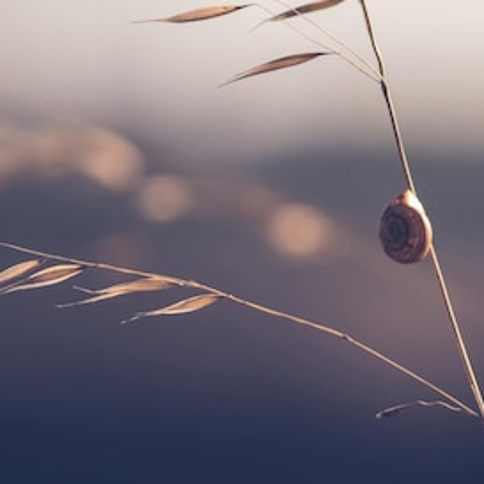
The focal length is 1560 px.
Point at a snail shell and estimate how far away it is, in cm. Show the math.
Position in the image: (405, 229)
Edge pixels: (403, 192), (408, 263)
Size in the image = sqrt((408 - 403)^2 + (263 - 192)^2) = 71 px
True size ≈ 1.3 cm
Distance = focal length * true size / size in the image = 1560 * 1.3 / 71 = 28.6 cm
